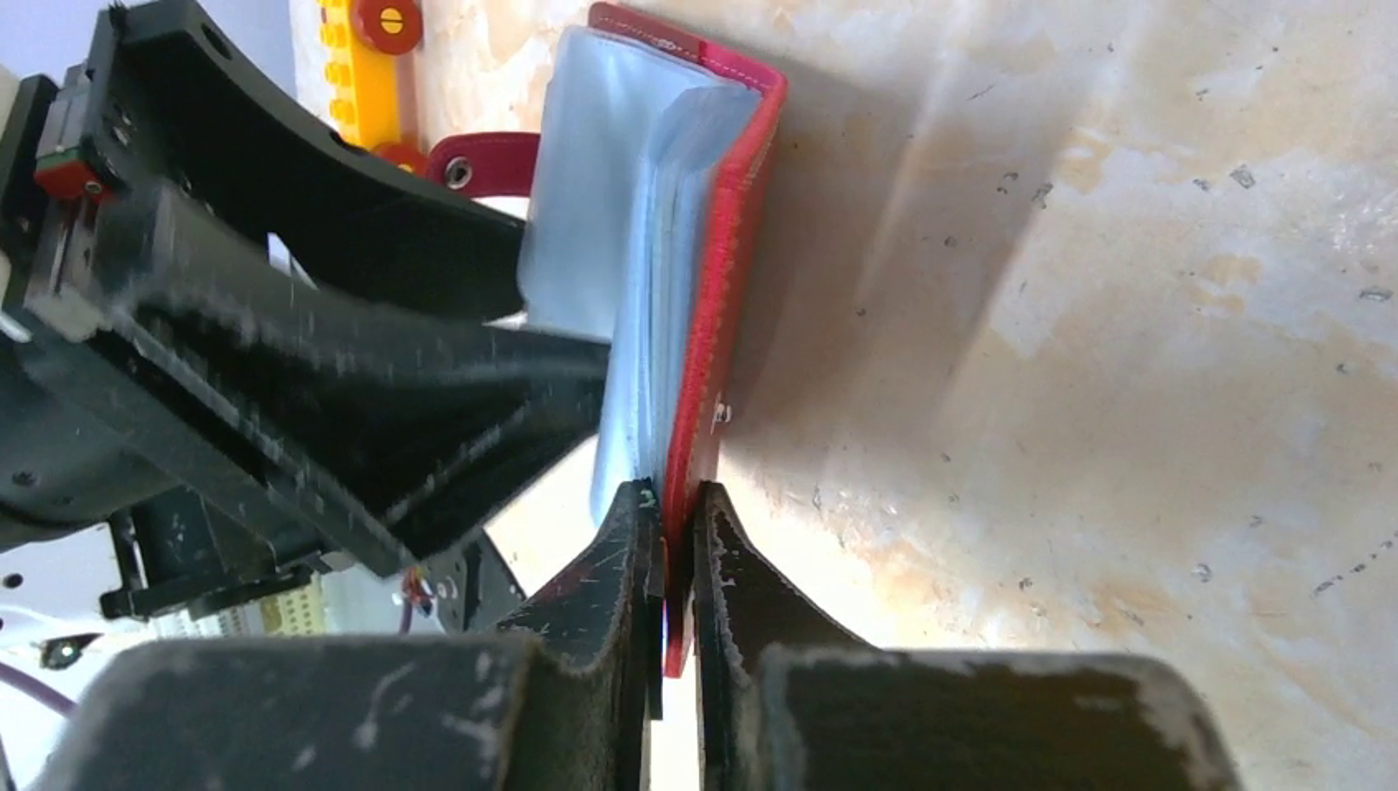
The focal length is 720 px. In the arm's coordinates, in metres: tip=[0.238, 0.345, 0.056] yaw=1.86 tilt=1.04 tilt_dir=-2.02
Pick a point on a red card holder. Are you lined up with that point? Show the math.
Red card holder: pixel (497, 155)
Going straight down, the gripper lands at: (819, 458)
Error right in the picture ≈ -0.106 m
Error up in the picture ≈ 0.075 m
Picture right, in the arm's axes = (cos(yaw), sin(yaw)) = (cos(1.86), sin(1.86)) = (-0.285, 0.958)
Picture up, in the arm's axes = (-sin(yaw), cos(yaw)) = (-0.958, -0.285)
Move = error right * picture right + error up * picture up = -0.106 * (-0.285, 0.958) + 0.075 * (-0.958, -0.285) = (-0.042, -0.123) m
Goal = tip + move = (0.238, 0.345) + (-0.042, -0.123) = (0.196, 0.222) m
Length of the move = sqrt((-0.042)^2 + (-0.123)^2) = 0.130 m
Lined up (within 0.02 m)? 0.130 >= 0.02, so no
